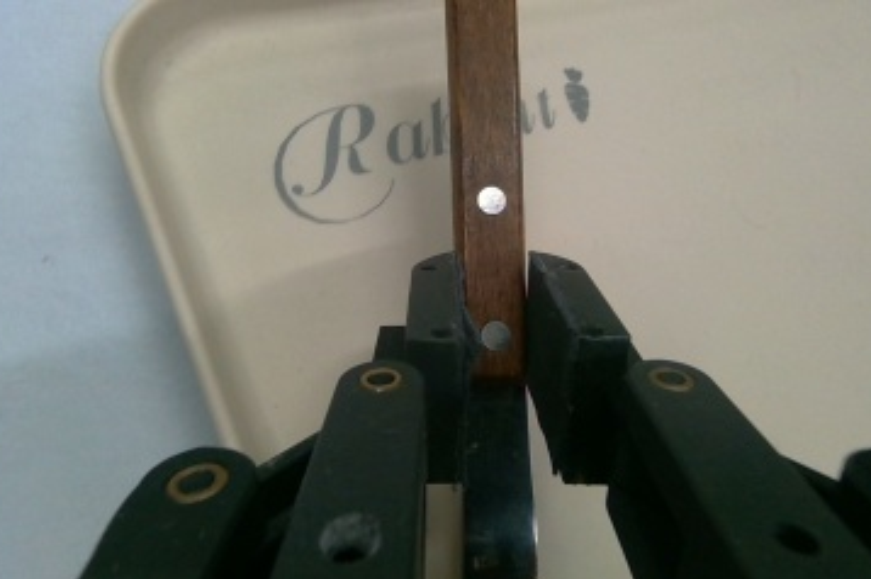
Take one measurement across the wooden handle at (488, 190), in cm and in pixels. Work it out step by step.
Real size ≈ 1.3 cm
Opposite edges: (454, 192), (522, 190)
Size in the image = √((522 - 454)² + (192 - 190)²) = 68 px
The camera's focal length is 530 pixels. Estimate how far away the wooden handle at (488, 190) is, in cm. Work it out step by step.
Depth = focal length · real size / size in the image = 530 · 1.3 / 68 = 10.1 cm
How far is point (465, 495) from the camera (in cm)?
8.9
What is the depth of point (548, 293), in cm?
8.8
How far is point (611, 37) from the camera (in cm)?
17.7
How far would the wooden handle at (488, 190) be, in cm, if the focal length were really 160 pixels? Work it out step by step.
Depth = focal length · real size / size in the image = 160 · 1.3 / 68 = 3.1 cm
